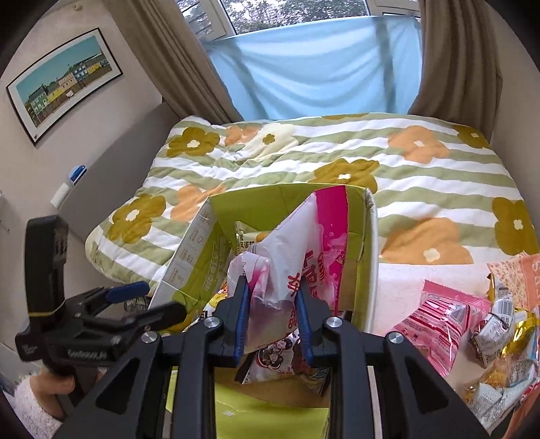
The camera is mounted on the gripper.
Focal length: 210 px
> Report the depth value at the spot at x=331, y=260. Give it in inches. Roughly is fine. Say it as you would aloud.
Five inches.
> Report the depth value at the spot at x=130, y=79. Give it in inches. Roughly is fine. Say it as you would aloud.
Thirty-four inches.
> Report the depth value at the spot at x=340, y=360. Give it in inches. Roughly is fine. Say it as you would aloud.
Two inches.
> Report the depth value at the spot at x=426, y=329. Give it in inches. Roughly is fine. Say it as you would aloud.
Six inches.
